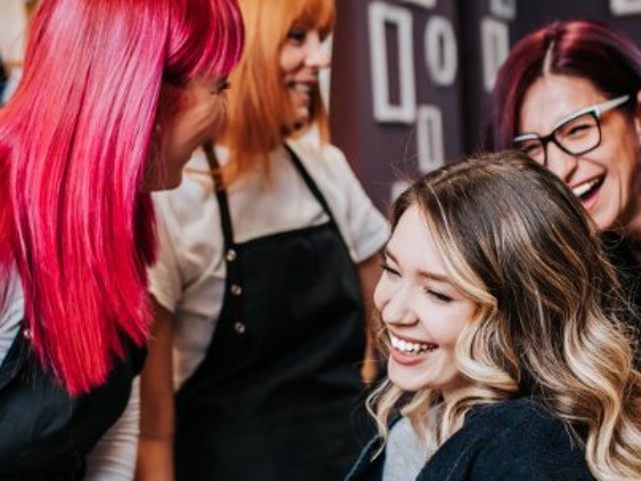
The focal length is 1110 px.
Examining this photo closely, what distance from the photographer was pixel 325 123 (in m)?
2.03

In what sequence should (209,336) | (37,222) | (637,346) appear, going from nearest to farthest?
(37,222) < (637,346) < (209,336)

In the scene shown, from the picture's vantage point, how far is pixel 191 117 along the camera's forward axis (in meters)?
1.36

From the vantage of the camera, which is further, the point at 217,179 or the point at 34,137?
the point at 217,179

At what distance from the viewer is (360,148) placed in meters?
3.18

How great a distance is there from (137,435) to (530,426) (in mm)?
601

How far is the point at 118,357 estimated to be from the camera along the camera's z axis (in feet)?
4.25

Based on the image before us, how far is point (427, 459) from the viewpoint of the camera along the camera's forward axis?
137 cm

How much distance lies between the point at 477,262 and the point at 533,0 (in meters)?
3.44

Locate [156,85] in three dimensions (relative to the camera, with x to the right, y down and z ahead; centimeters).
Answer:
(-18, -17, 126)

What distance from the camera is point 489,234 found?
1.30 m

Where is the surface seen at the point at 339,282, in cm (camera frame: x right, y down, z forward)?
(3, 7, 186)

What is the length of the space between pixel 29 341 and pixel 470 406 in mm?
516

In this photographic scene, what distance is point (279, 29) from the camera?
1.80 meters

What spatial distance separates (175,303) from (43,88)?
50 centimetres

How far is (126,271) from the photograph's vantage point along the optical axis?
125cm

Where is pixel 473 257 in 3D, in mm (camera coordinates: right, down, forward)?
(179, 20, 1297)

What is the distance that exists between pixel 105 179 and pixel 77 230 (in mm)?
65

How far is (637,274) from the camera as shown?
1680 mm

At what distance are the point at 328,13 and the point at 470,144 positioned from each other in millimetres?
2207

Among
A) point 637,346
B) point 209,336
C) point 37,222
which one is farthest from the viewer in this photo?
point 209,336

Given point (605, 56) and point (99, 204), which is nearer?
point (99, 204)
